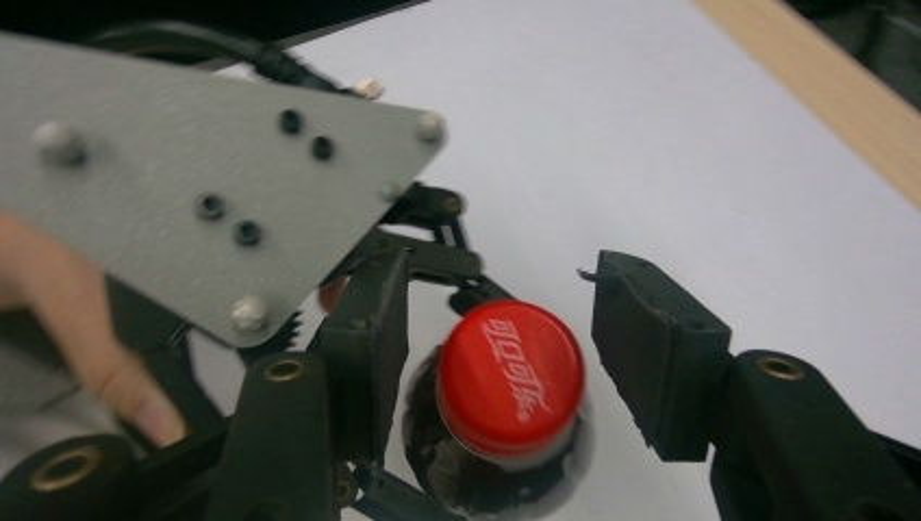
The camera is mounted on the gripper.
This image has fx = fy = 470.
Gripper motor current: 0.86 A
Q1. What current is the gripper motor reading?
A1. The gripper motor current reads 0.86 A.

Q2. With the gripper opened to 1 centimetre, will the single round red cap at (511, 376) fit between the fingers? Return a boolean.
A2. false

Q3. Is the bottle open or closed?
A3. The bottle is closed, with its cap on.

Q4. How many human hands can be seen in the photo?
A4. There is one human hand in view.

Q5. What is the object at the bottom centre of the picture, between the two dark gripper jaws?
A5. It is a bottle of dark liquid with a red cap.

